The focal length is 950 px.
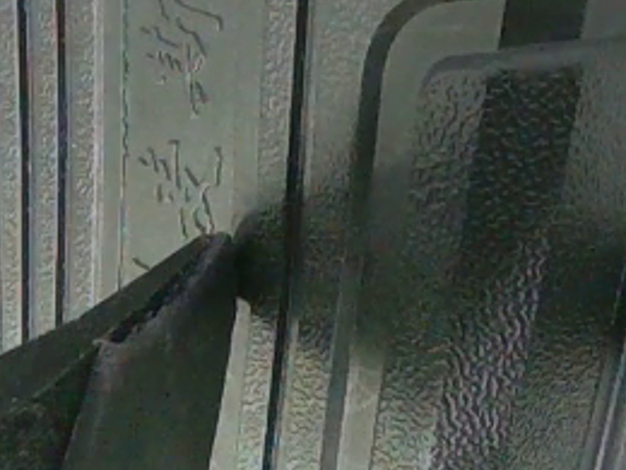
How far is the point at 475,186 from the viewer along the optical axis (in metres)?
0.111

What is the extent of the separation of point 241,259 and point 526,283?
5.0 centimetres

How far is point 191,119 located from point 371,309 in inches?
1.73

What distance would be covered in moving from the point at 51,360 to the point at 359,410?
0.167 feet

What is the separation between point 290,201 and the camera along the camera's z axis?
137mm

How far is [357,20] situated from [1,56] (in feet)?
0.302

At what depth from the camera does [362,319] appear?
0.430 feet

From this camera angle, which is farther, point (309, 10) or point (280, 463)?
point (280, 463)

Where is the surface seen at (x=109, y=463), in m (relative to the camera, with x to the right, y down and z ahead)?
(-0.019, 0.022, 0.097)

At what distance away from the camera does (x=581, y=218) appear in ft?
0.372

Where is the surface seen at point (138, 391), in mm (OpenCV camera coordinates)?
(-18, 16, 105)

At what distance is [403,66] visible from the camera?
11.4 centimetres

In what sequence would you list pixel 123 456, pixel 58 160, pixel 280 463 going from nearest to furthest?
pixel 123 456, pixel 280 463, pixel 58 160

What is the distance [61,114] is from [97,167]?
1.3 cm

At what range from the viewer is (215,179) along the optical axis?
5.90 inches

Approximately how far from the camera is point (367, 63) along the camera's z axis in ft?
0.388

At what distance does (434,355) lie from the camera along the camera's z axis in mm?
122

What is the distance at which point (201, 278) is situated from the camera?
12.9 centimetres

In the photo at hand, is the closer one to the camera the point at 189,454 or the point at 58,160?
the point at 189,454

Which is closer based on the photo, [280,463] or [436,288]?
[436,288]

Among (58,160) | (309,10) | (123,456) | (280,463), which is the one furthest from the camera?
(58,160)

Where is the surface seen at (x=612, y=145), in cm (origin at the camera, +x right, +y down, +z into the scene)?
(3.6, -1.1, 11.1)

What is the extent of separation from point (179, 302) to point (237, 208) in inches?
1.20
